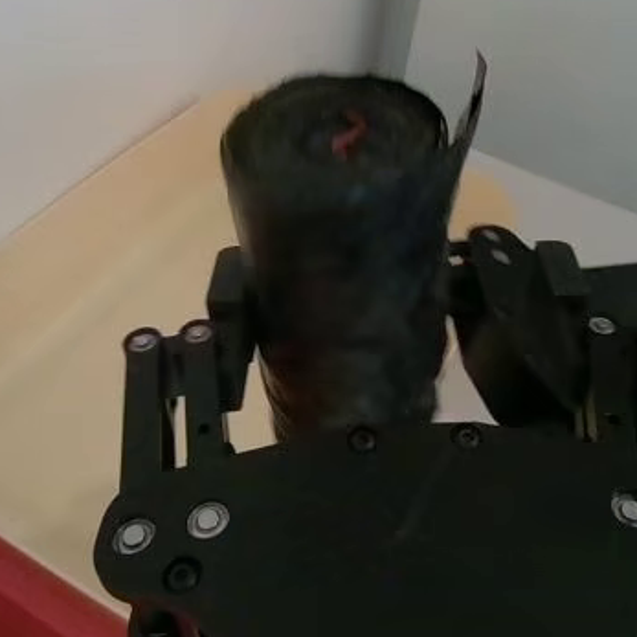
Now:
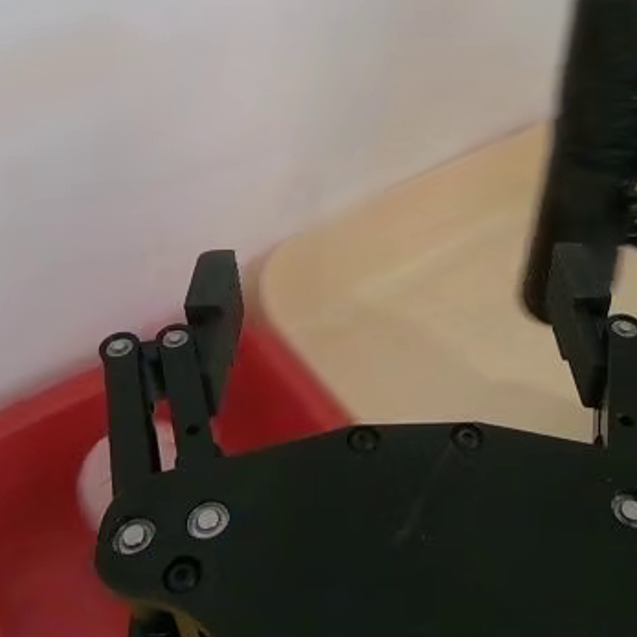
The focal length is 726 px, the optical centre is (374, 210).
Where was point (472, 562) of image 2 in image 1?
on the gripper
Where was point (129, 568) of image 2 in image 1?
on the gripper
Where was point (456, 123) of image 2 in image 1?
[84, 128]
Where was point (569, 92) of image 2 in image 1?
moved
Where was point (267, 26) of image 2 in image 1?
out of view
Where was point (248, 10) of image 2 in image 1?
out of view
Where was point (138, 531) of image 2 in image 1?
on the gripper
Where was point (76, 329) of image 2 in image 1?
out of view
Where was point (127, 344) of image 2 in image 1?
on the gripper
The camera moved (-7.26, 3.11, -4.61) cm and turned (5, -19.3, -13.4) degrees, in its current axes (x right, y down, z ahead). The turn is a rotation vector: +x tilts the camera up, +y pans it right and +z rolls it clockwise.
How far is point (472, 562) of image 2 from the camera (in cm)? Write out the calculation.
In image 1: it moves with the camera, so can't triangulate
Depth ≈ 9.8 cm
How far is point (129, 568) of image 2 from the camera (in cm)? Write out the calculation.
In image 1: it moves with the camera, so can't triangulate
Depth ≈ 9.9 cm
